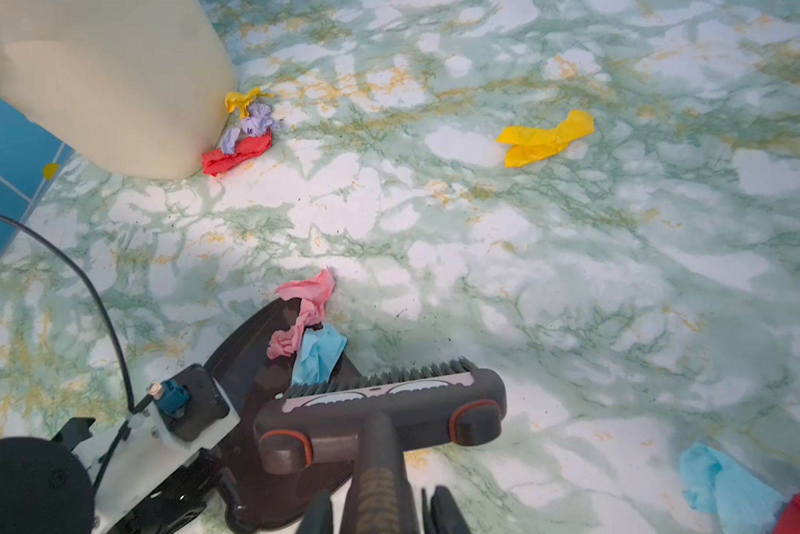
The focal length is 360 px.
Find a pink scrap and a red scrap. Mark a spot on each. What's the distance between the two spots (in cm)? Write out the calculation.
Pink scrap: pixel (313, 290), depth ≈ 34.0 cm
Red scrap: pixel (216, 162), depth ≈ 43.1 cm
Gap across the image ≈ 19.7 cm
Depth gap = 43.1 − 34.0 = 9.1 cm
Distance = √(gap across the image² + depth gap²) = √(19.7² + 9.1²) = 21.7 cm
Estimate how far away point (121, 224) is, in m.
0.452
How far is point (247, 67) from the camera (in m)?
0.495
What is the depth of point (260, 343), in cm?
33.1
